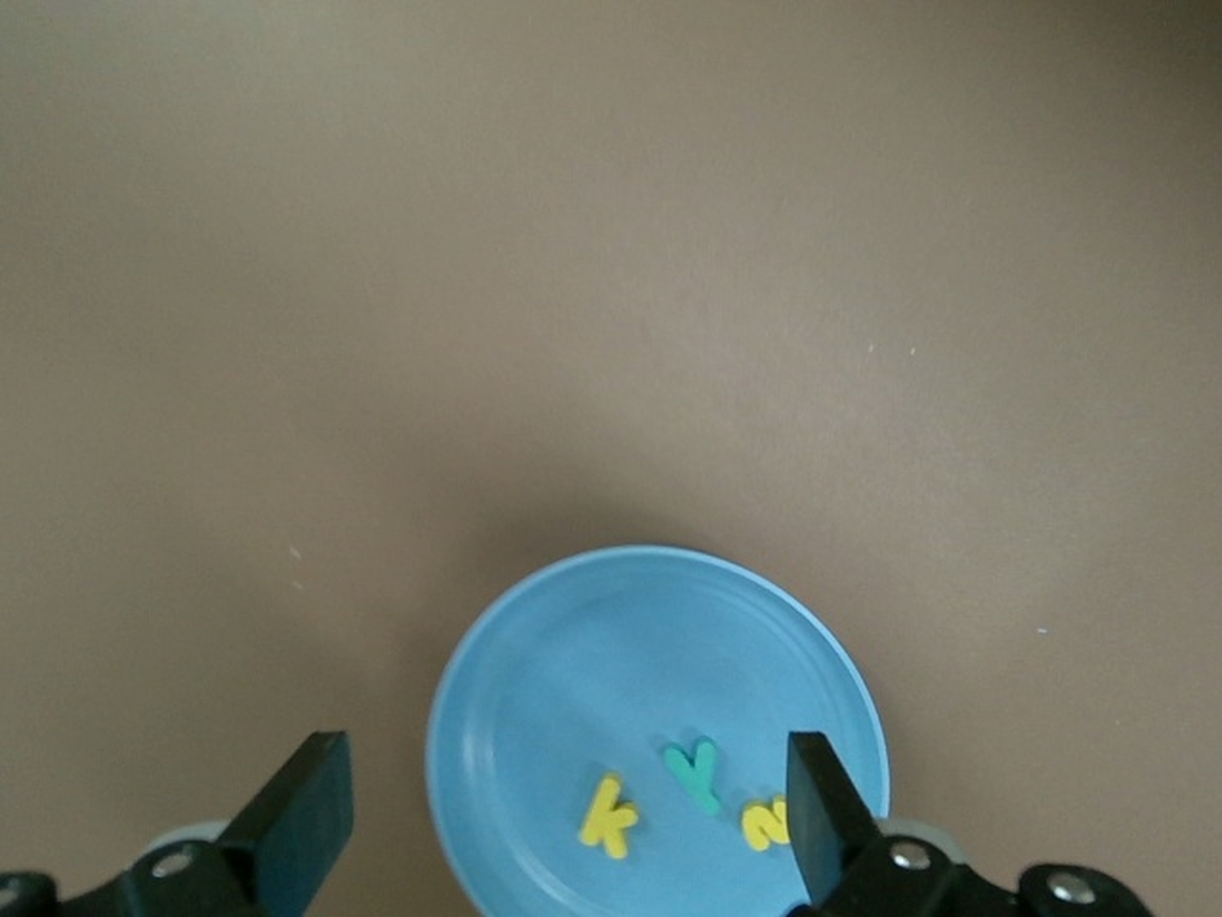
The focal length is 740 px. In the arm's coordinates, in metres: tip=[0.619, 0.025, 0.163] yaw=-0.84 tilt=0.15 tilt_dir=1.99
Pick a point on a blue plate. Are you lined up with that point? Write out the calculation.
Blue plate: at (573, 669)
Spot straight below the gripper: (648, 591)
Gap right in the picture ~ -0.036 m
Gap up in the picture ~ -0.037 m
Picture right, in the arm's axes = (cos(yaw), sin(yaw)) = (cos(-0.84), sin(-0.84)) = (0.667, -0.745)
Picture up, in the arm's axes = (-sin(yaw), cos(yaw)) = (0.745, 0.667)
Move = gap right * picture right + gap up * picture up = -0.036 * (0.667, -0.745) + (-0.037) * (0.745, 0.667) = (-0.052, 0.002) m
Target = tip + move = (0.619, 0.025) + (-0.052, 0.002) = (0.567, 0.027) m
Length of the move = sqrt((-0.052)**2 + 0.002**2) = 0.052 m
Lined up (within 0.02 m)? 0.052 >= 0.02, so no
